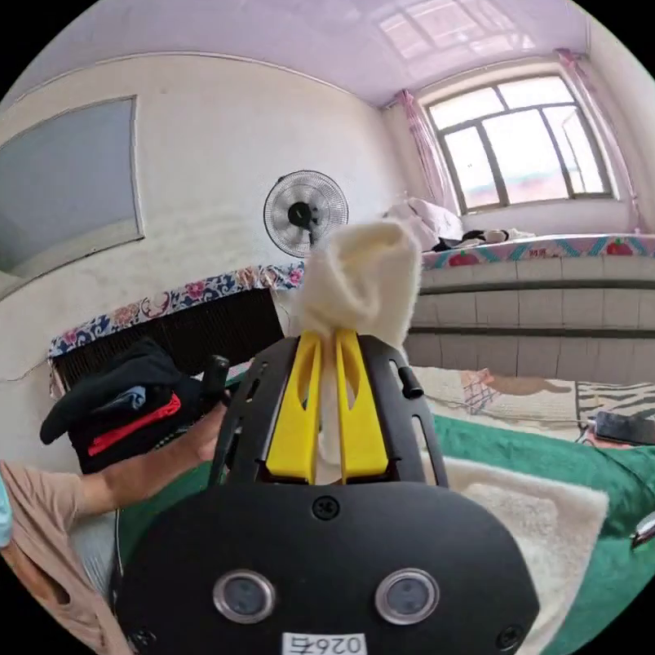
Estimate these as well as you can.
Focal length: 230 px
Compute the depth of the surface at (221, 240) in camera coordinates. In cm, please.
I'd estimate 125.6 cm.

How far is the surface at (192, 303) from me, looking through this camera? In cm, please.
It's 106.9 cm away.

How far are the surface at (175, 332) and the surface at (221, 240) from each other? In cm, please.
Roughly 61.5 cm in a straight line.

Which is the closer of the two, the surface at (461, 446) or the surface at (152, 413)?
The surface at (461, 446) is nearer.

